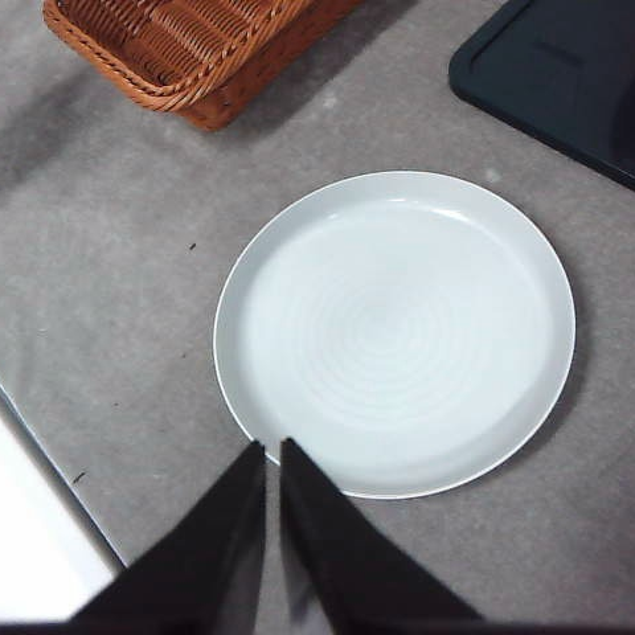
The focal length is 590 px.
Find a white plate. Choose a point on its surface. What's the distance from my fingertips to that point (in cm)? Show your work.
Where the fingertips would meet: at (274, 458), depth ≈ 12.3 cm
White plate: at (393, 336), depth ≈ 32.4 cm
Forward = object depth - fingertip depth = 32.4 - 12.3 = 20.1 cm
Right of the fingertips ≈ 6.6 cm
Down from the fingertips ≈ -1.8 cm
Distance = √(forward² + right² + down²) = √(20.1² + 6.6² + (-1.8)²) = 21.2 cm
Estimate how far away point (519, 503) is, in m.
0.276
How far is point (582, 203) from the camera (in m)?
0.328
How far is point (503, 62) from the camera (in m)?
0.378
